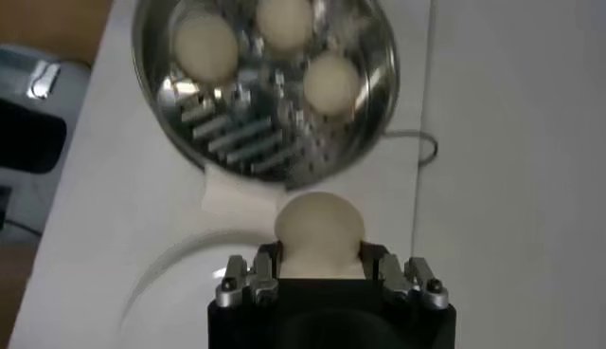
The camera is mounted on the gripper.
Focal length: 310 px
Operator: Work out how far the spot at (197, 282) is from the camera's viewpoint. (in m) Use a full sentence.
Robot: The spot at (197, 282) has a depth from the camera of 0.468 meters.
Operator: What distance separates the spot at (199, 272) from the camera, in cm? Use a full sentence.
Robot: Relative to the camera, the spot at (199, 272) sits at a depth of 46.7 centimeters.
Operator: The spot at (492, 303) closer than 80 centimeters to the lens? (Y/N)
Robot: Y.
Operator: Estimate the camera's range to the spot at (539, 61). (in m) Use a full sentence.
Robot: The spot at (539, 61) lies at roughly 0.736 meters from the camera.
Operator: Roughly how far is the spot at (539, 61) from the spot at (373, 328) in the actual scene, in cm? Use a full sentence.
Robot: A straight line from the spot at (539, 61) to the spot at (373, 328) would be 87.5 centimeters long.
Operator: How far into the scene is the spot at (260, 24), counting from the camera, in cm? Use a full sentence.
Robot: The z-distance from the camera to the spot at (260, 24) is 39.5 centimeters.
